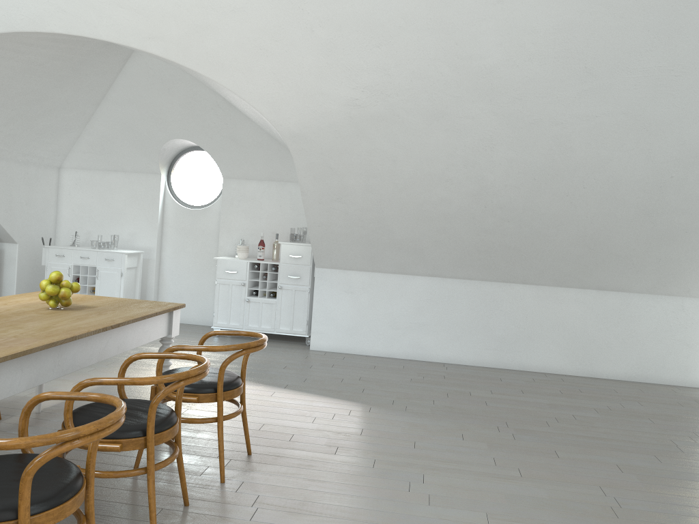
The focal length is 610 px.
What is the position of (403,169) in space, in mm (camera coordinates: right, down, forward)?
(457, -634, 5160)

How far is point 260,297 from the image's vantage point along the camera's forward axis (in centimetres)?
702

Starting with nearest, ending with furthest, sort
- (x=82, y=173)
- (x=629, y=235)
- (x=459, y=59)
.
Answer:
(x=459, y=59)
(x=629, y=235)
(x=82, y=173)

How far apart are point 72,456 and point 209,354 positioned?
9.00 ft

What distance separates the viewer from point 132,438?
8.07 feet

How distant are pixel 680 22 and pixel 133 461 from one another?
4.15 m

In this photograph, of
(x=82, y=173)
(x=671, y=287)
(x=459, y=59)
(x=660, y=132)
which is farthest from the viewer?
(x=82, y=173)

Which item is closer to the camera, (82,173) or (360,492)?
(360,492)

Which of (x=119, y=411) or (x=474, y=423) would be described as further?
(x=474, y=423)

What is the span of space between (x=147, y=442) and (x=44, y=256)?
18.2ft

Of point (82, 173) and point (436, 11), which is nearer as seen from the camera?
point (436, 11)

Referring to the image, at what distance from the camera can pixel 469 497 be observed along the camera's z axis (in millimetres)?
3178

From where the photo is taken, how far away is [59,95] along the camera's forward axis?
6.31 metres

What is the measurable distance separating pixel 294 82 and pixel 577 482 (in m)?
3.28

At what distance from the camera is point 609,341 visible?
6.25 meters

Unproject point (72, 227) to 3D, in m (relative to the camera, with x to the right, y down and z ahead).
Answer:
(-3.55, -0.21, 7.77)

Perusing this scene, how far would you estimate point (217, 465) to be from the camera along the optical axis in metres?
3.35

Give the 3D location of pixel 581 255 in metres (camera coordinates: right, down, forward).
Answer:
(2.22, 0.11, 5.81)

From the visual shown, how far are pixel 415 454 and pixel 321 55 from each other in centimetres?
277

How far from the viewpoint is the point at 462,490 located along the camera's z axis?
10.7ft

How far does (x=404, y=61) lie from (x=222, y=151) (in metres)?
3.47

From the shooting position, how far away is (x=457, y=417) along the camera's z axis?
4.55 meters

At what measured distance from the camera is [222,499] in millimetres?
2950
